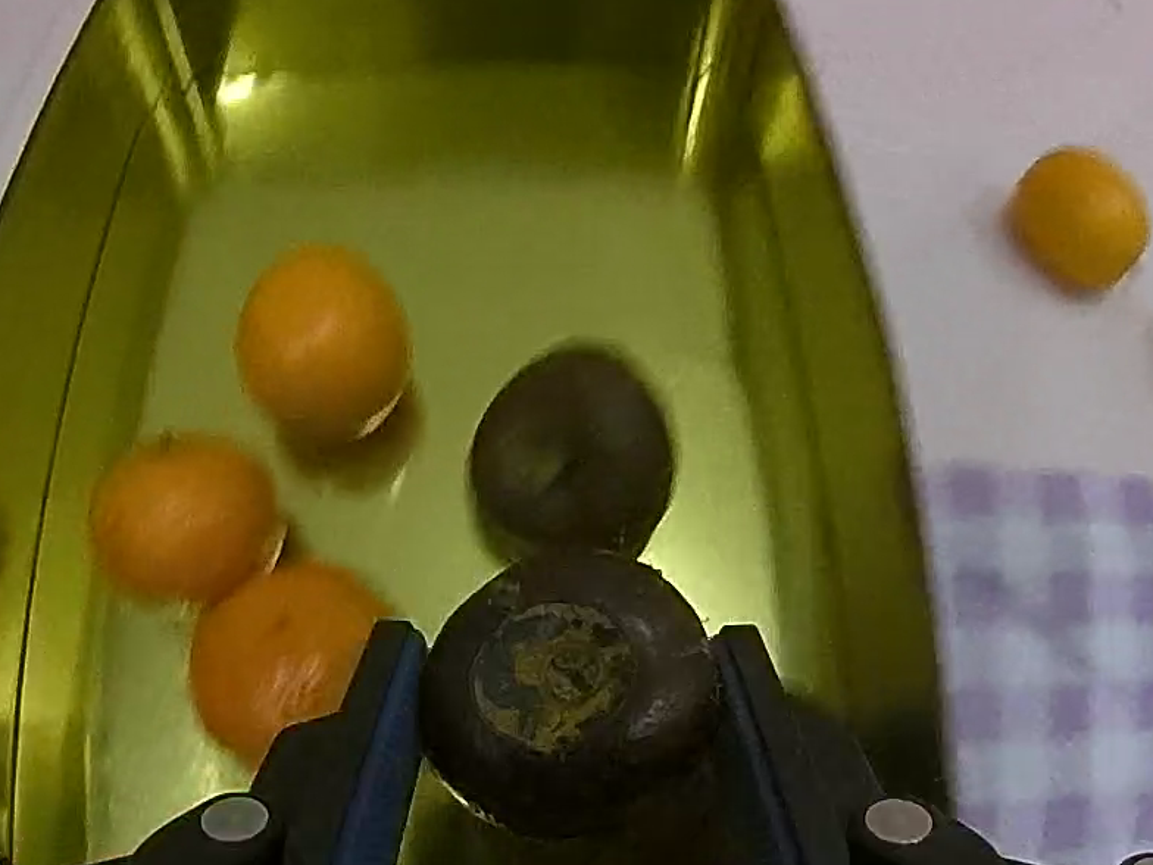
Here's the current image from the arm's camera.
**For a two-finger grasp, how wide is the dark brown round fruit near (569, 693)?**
I'd estimate 37 mm.

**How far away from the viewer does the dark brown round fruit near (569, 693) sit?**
Estimated at 103 mm.

